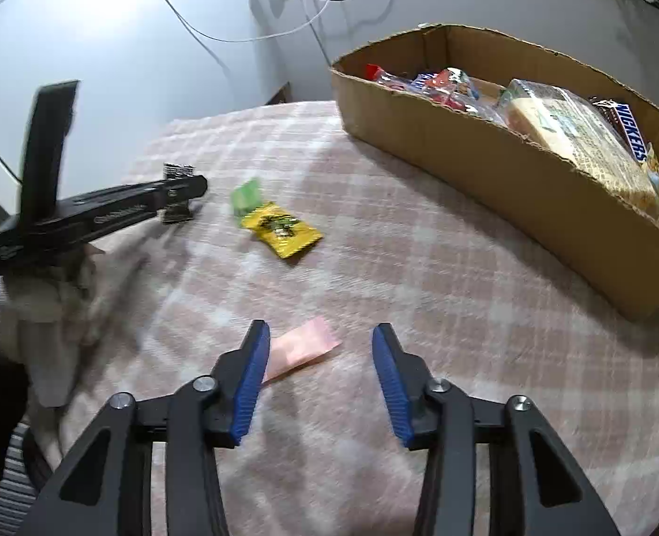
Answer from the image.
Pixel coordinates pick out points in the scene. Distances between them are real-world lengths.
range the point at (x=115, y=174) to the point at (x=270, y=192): 30.2 centimetres
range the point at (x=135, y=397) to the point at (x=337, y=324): 13.5 centimetres
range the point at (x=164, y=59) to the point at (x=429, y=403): 54.4 centimetres
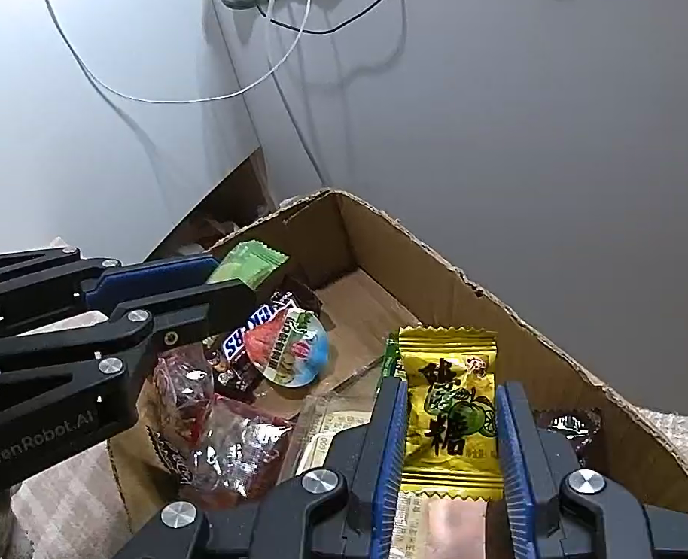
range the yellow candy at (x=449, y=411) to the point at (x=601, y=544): 6.1 centimetres
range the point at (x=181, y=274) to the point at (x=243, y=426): 7.1 centimetres
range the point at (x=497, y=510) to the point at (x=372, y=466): 8.6 centimetres
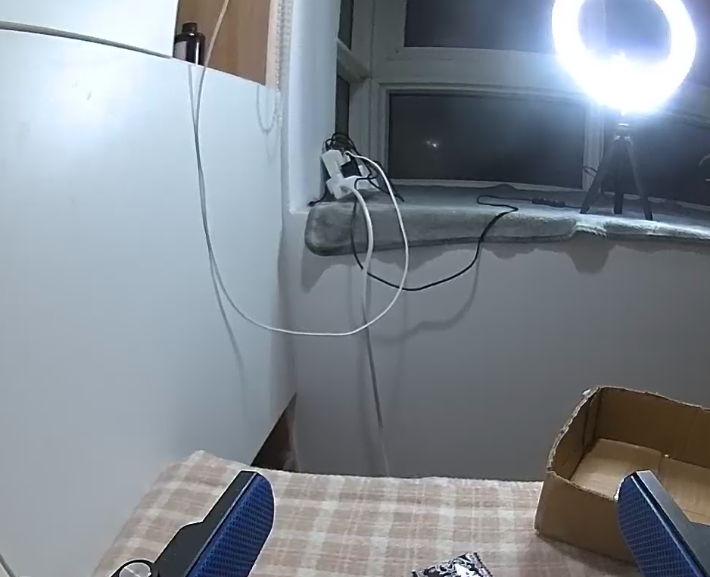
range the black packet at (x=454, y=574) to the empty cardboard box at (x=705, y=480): 25.9 centimetres
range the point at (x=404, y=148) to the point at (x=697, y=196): 99.8 centimetres
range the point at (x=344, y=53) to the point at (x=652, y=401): 100.4 centimetres
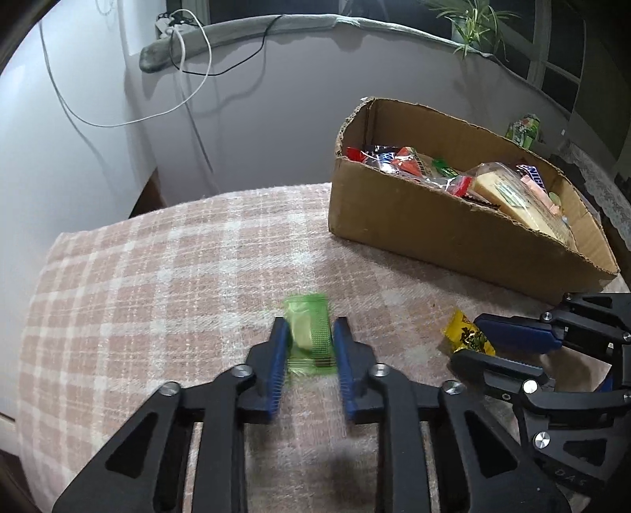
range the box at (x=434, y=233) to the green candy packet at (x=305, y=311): 8.3 centimetres
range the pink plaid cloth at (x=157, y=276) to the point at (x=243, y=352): 8.4 centimetres
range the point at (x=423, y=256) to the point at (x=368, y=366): 8.9 centimetres
